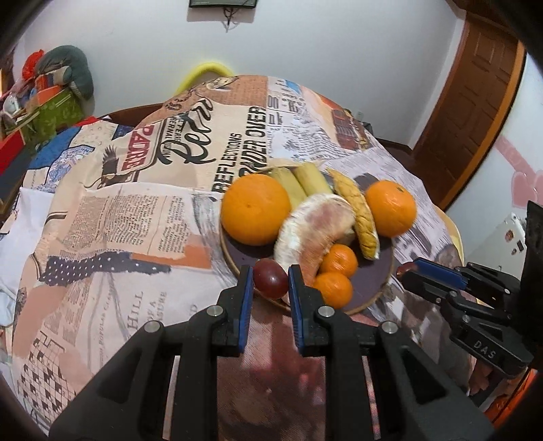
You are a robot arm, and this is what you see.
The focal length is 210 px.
### Depth of the spot at <396, 217> from the viewer? Measure in millimetres. Digits only.
186

### How far is the spot at <112, 105> from where the picture was taken? Measure in millimetres. Digits only.
999

### What's the spatial distance between the spot at <252, 284> and the spot at <279, 189>? Measure in millimetres. Digits only.
96

